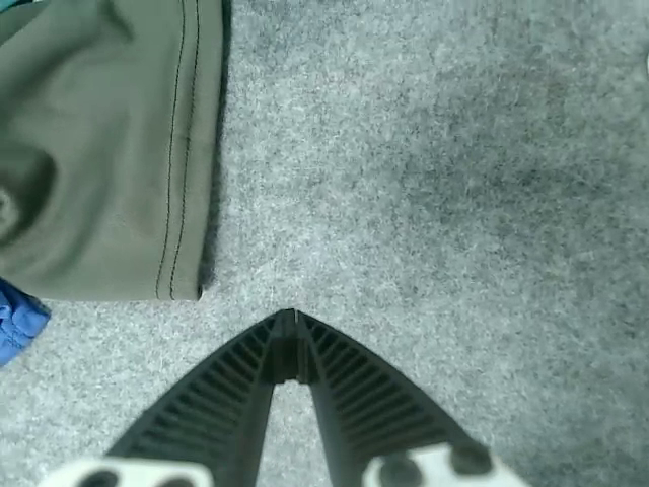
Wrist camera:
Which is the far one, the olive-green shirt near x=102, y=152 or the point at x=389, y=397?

The olive-green shirt near x=102, y=152.

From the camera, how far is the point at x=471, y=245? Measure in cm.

20.1 centimetres.

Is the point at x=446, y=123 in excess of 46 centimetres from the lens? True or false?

False.

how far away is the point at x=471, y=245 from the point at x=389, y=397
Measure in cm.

12.2 centimetres.

